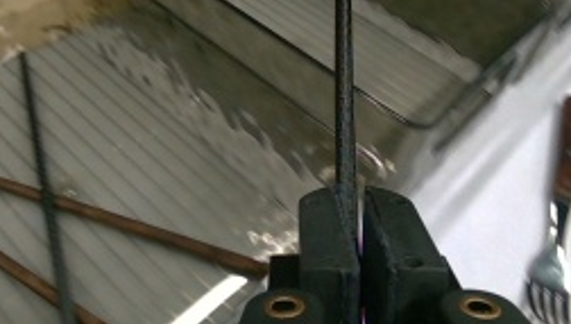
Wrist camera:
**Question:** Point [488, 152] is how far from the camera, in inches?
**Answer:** Estimated at 12.1 in.

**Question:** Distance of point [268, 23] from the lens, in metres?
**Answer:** Roughly 0.371 m from the viewpoint.

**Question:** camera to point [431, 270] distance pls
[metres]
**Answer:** Roughly 0.075 m.

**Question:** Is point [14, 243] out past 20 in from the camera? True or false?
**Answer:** False.

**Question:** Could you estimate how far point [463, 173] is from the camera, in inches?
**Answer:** Close to 11.6 in.

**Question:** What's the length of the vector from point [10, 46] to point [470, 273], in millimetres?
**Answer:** It comes to 304 mm.

